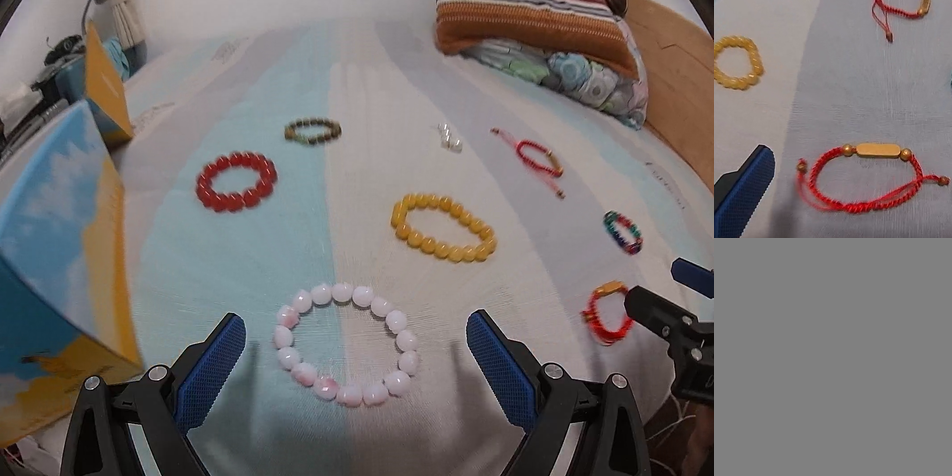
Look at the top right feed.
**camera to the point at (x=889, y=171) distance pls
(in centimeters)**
15.8

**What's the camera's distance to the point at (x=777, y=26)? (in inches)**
9.4

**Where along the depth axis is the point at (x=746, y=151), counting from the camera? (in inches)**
7.0

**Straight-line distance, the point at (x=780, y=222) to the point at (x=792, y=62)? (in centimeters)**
13.2

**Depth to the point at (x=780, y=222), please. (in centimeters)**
15.0

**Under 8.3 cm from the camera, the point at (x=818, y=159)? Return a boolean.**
false

